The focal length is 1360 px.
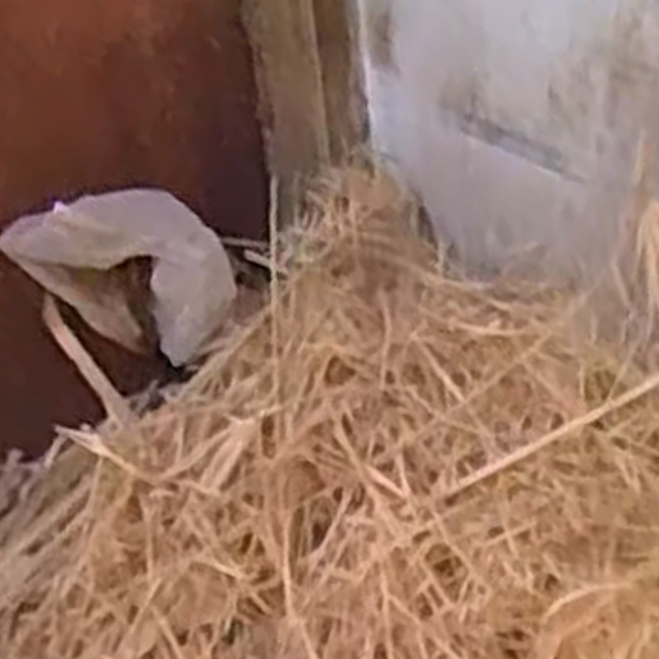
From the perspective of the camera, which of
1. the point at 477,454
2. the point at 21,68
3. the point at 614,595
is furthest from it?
the point at 21,68

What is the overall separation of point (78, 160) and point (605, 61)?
52.7 centimetres

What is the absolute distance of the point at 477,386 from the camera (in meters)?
1.11

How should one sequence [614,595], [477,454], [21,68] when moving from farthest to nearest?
[21,68] > [477,454] > [614,595]

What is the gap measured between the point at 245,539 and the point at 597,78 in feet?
1.58

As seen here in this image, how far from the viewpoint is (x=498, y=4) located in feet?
3.94

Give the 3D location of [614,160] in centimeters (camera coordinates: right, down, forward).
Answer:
(24.4, -14.5, 116.1)

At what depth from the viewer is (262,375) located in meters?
1.18

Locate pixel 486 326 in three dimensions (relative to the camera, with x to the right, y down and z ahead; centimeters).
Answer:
(13.2, -0.3, 113.5)

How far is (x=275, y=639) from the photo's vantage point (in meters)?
1.03

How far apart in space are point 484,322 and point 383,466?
0.510 feet

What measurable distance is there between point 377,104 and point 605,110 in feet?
0.98

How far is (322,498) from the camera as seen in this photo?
106.8 cm

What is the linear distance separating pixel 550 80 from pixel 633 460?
34.5cm

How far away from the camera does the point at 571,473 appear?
106.3 centimetres

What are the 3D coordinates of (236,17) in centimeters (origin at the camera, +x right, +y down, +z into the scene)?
(-8.8, -30.1, 136.3)

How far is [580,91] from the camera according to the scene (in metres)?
1.16

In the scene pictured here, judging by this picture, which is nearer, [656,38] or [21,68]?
[656,38]

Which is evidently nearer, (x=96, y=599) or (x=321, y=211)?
(x=96, y=599)

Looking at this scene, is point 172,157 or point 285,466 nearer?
point 285,466

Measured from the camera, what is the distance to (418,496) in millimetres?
1062

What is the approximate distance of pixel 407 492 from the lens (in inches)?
41.81

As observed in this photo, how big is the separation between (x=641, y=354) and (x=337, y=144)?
461 millimetres
